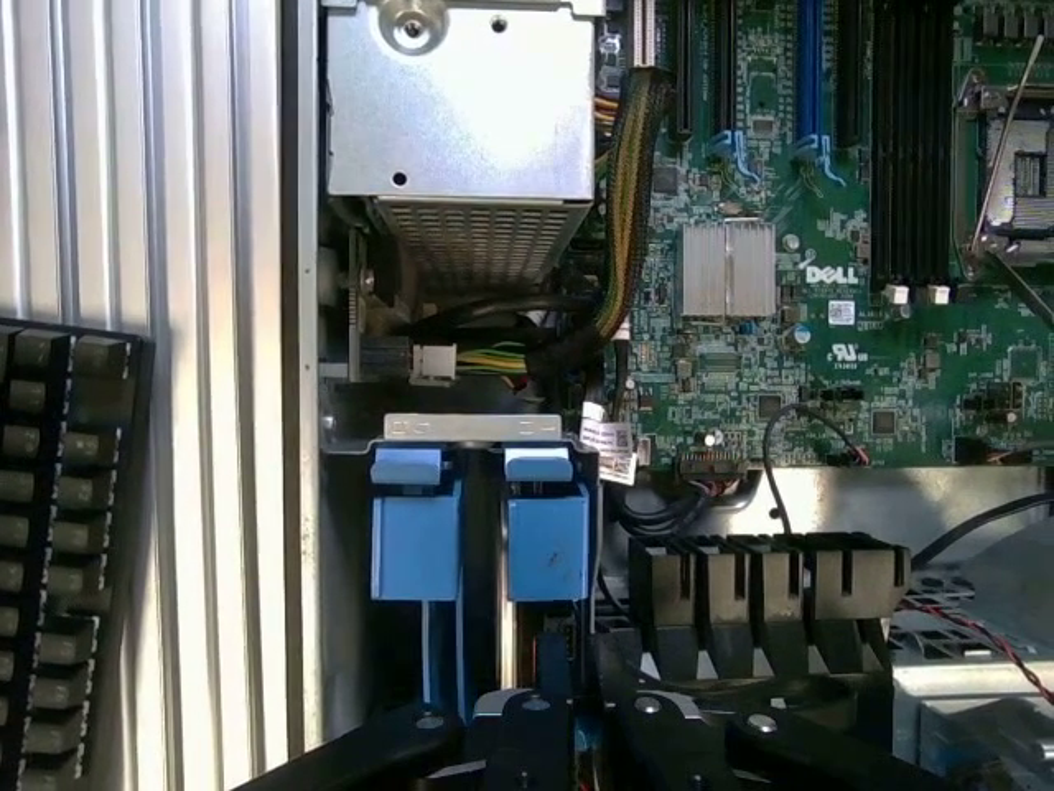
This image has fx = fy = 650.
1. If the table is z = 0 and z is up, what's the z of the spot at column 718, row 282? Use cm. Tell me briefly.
Its height is 2.4 cm.
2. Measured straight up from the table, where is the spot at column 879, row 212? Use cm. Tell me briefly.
It's 1.6 cm up.
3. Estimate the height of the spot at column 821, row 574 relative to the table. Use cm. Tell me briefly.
Its height is 9.1 cm.
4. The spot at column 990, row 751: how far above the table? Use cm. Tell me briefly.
It's 13.1 cm up.
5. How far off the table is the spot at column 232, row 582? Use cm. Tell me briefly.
Its height is 0.0 cm.
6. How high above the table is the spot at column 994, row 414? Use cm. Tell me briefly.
It's 1.6 cm up.
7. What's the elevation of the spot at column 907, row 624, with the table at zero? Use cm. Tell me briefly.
It's 6.6 cm up.
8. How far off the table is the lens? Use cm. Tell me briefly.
The camera is at 31.6 cm.
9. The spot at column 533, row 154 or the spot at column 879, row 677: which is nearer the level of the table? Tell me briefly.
The spot at column 879, row 677 is lower.
